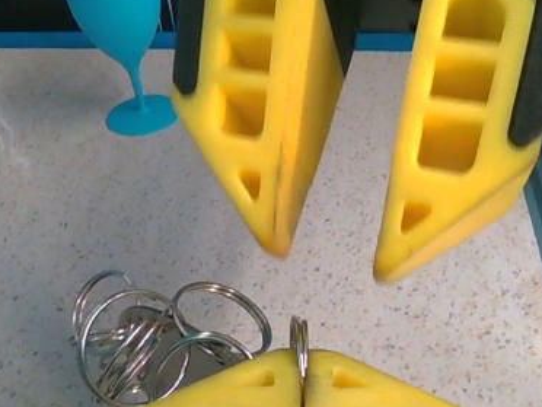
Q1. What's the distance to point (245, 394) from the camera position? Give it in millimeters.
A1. 76 mm.

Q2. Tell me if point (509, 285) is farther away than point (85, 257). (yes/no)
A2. No.

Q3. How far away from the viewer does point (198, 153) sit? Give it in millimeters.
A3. 512 mm.

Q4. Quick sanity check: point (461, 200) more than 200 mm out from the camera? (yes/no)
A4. No.

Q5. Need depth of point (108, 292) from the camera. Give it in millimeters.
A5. 395 mm.

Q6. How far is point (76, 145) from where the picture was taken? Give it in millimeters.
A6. 542 mm.

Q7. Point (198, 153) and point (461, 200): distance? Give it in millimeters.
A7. 427 mm.

